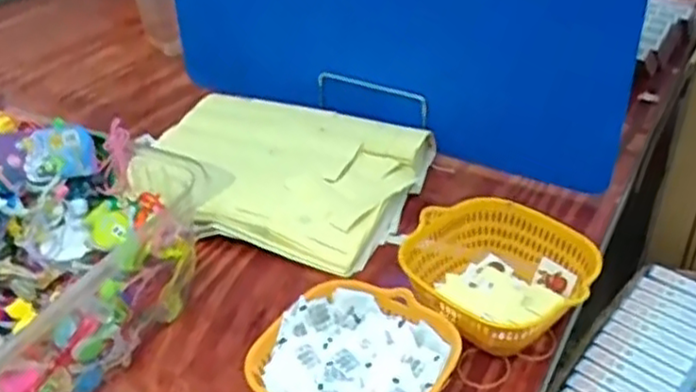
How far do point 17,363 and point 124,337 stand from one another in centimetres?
8.6

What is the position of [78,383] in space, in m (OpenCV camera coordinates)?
(-0.213, 0.148, 0.567)

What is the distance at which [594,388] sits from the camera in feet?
2.292

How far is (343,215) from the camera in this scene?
2.384ft

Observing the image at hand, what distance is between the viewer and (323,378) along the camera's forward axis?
54.2cm

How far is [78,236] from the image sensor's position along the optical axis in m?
0.622

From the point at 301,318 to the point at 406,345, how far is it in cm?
8.5

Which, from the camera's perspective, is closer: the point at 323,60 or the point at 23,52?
the point at 323,60

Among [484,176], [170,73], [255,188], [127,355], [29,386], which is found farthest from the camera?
[170,73]

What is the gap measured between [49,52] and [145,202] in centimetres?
66.6

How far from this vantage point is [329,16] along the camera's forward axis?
80.7cm

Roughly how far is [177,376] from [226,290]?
10.0cm

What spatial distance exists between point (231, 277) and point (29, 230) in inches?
7.28

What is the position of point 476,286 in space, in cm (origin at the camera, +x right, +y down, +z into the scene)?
(11.7, 8.3, 65.2)

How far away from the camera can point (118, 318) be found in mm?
578

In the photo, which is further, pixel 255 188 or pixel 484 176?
pixel 484 176

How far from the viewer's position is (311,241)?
703mm

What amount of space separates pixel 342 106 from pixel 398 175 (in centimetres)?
17.8

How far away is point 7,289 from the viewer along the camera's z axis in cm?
61.5

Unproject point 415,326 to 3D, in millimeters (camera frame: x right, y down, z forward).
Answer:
(53, 103, 566)

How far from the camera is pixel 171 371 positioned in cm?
60.8

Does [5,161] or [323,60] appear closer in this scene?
[5,161]

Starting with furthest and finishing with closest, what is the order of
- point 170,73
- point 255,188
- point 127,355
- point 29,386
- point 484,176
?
point 170,73
point 484,176
point 255,188
point 127,355
point 29,386
